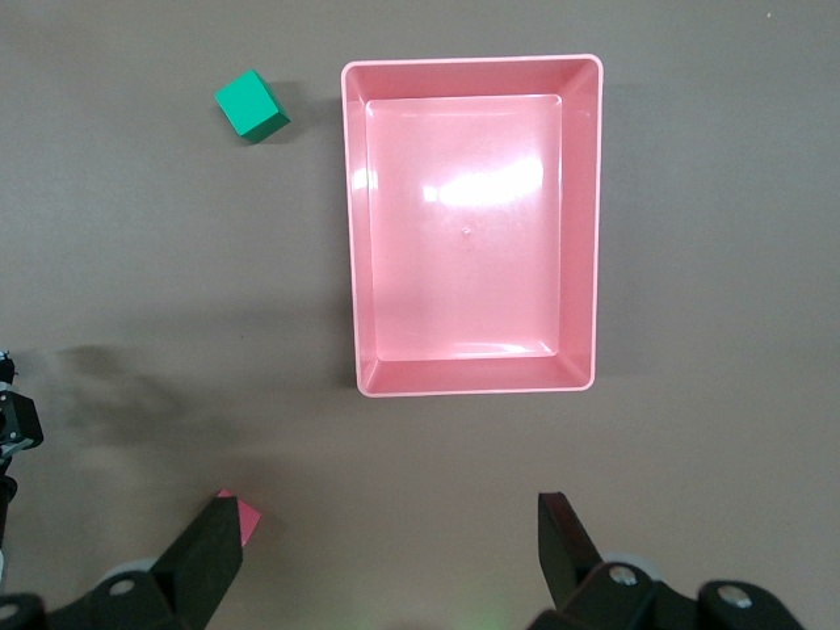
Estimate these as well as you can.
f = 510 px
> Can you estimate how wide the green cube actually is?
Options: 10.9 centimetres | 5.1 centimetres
5.1 centimetres
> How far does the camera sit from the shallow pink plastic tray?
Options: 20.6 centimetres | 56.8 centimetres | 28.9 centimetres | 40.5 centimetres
56.8 centimetres
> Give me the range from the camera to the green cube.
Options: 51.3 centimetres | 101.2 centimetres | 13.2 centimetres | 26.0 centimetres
51.3 centimetres
